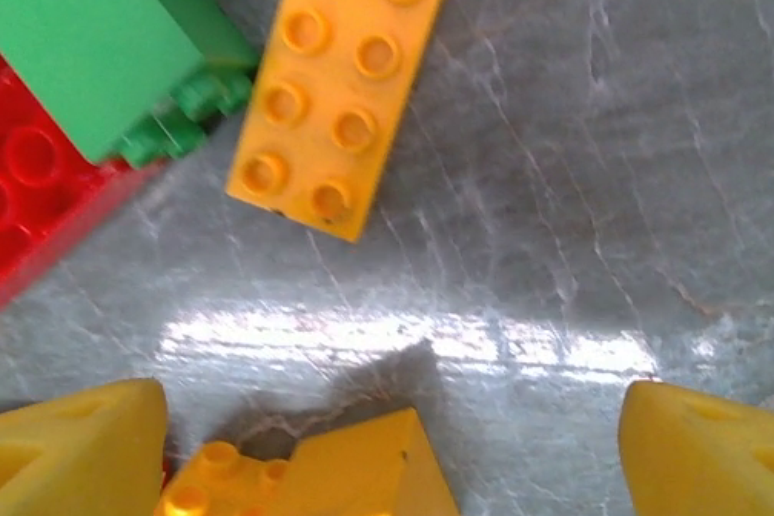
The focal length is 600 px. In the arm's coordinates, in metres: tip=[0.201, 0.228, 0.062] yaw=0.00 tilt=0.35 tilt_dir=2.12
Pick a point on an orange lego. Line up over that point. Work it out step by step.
Orange lego: at (326, 504)
Spot straight below the gripper: (434, 303)
Gap right in the image ≈ -0.017 m
Gap up in the image ≈ -0.033 m
Image right, in the arm's axes = (cos(yaw), sin(yaw)) = (cos(0.00), sin(0.00)) = (1.000, 0.000)
Image up, in the arm's axes = (-sin(yaw), cos(yaw)) = (0.000, 1.000)
Move = gap right × image right + gap up × image up = -0.017 × (1.000, 0.000) + (-0.033) × (0.000, 1.000) = (-0.017, -0.033) m
Goal = tip + move = (0.201, 0.228) + (-0.017, -0.033) = (0.184, 0.195) m
Length of the move = √((-0.017)² + (-0.033)²) = 0.037 m
Lined up before moving (within 0.02 m)? 0.037 ≥ 0.02, so no
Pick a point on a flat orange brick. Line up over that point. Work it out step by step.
Flat orange brick: at (341, 74)
Spot straight below the gripper: (434, 303)
Gap right in the image ≈ -0.018 m
Gap up in the image ≈ 0.052 m
Image right, in the arm's axes = (cos(yaw), sin(yaw)) = (cos(0.00), sin(0.00)) = (1.000, 0.000)
Image up, in the arm's axes = (-sin(yaw), cos(yaw)) = (0.000, 1.000)
Move = gap right × image right + gap up × image up = -0.018 × (1.000, 0.000) + 0.052 × (0.000, 1.000) = (-0.018, 0.052) m
Goal = tip + move = (0.201, 0.228) + (-0.018, 0.052) = (0.183, 0.280) m
Length of the move = √((-0.018)² + 0.052²) = 0.055 m
Lined up before moving (within 0.02 m)? 0.055 ≥ 0.02, so no
